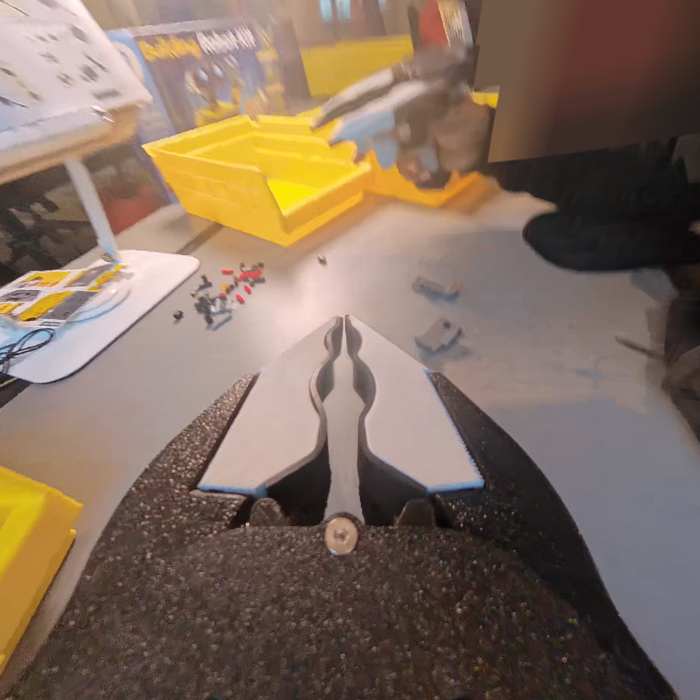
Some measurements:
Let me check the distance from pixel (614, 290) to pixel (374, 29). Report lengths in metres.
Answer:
My estimate is 2.056 m.
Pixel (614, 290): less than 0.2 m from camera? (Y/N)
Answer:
N
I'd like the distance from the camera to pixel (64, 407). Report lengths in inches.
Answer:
The camera is 10.2 in from pixel (64, 407).
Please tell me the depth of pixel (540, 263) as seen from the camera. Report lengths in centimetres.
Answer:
It's 34.6 cm away.
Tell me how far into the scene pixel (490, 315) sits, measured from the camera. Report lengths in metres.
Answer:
Somewhere near 0.294 m.
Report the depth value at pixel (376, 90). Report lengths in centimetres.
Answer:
It's 30.3 cm away.
